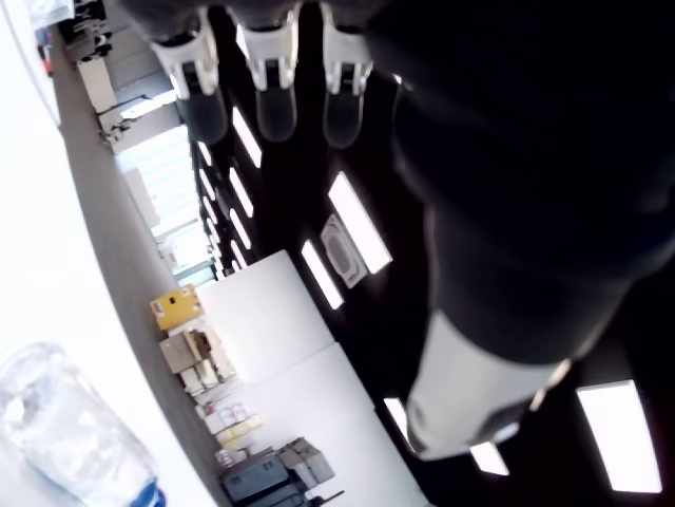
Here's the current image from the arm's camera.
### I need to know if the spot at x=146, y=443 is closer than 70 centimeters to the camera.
yes

